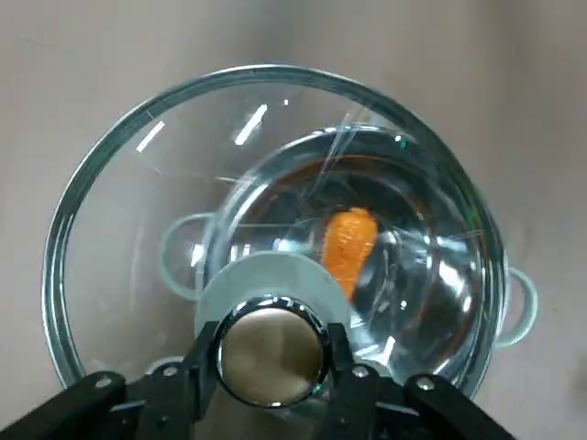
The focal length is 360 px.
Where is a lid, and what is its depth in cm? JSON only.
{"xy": [135, 257], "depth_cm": 34.4}
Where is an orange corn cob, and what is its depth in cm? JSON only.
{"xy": [351, 231], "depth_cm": 29.7}
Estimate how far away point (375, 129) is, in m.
0.209
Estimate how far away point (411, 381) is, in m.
0.102
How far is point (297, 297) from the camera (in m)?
0.147
